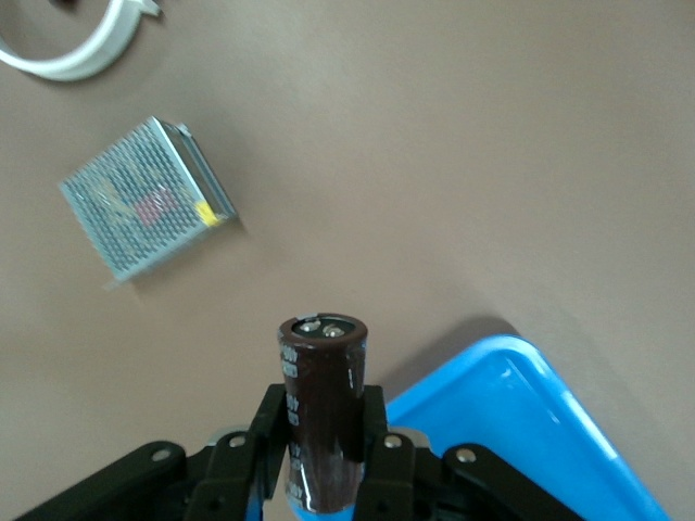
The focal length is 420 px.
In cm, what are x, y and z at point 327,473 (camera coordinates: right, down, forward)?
(-0.8, 6.9, 13.8)

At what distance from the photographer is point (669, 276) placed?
1.162 ft

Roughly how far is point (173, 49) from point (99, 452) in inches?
15.97

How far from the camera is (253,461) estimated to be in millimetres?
109

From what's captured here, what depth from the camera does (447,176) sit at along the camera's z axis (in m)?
0.364

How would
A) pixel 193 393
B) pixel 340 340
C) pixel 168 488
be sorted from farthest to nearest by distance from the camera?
pixel 193 393 > pixel 340 340 > pixel 168 488

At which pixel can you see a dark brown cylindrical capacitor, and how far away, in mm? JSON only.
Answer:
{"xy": [321, 423], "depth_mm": 134}

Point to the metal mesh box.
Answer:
(142,197)

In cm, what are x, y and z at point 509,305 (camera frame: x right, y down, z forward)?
(14.1, 3.6, 37.1)

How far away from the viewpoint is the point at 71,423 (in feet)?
1.419

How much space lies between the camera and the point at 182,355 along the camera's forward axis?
16.14 inches

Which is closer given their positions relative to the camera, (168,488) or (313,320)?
(168,488)

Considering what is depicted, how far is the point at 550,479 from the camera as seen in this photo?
38.4cm

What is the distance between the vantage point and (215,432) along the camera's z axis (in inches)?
16.40

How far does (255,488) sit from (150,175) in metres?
0.315

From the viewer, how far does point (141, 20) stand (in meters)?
0.376

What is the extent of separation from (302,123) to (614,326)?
32.6 centimetres

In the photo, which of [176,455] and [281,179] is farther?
[281,179]

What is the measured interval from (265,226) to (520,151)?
232 mm
